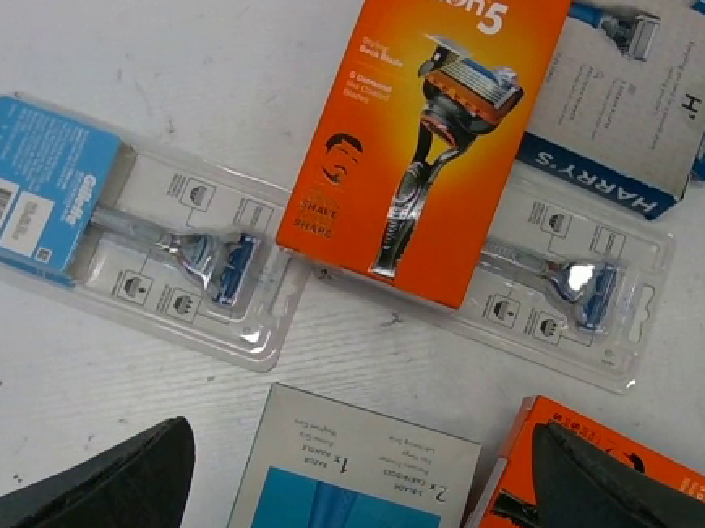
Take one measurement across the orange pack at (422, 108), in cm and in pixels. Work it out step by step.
Real size ≈ 9.7 cm
Edge pixels: (336, 77), (517, 144)
Apparent size = √((517 − 336)² + (144 − 77)²) = 193 px
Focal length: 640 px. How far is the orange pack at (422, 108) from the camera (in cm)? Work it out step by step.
Depth = focal length × real size ÷ apparent size = 640 × 9.7 ÷ 193 = 32.2 cm
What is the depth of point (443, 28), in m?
0.321
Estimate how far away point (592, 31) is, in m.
0.356
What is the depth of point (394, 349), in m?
0.361
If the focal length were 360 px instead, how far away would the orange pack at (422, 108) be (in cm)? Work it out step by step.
Depth = focal length × real size ÷ apparent size = 360 × 9.7 ÷ 193 = 18.1 cm
